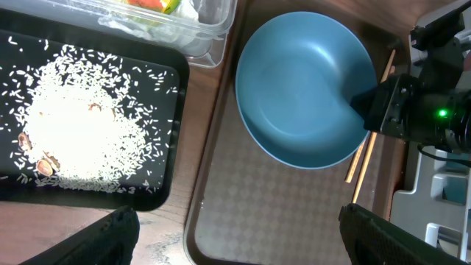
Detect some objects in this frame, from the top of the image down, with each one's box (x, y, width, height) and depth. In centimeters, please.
1. clear plastic container: [0, 0, 237, 68], 23.1 cm
2. brown tray: [184, 0, 216, 264], 33.2 cm
3. black tray: [0, 9, 189, 202], 27.4 cm
4. wooden chopstick: [346, 49, 50, 154], 38.3 cm
5. pistachio shell: [18, 132, 14, 20], 27.0 cm
6. wooden chopstick: [345, 141, 20, 42], 37.7 cm
7. pistachio shell: [43, 151, 17, 21], 27.6 cm
8. pistachio shell: [36, 160, 17, 17], 27.3 cm

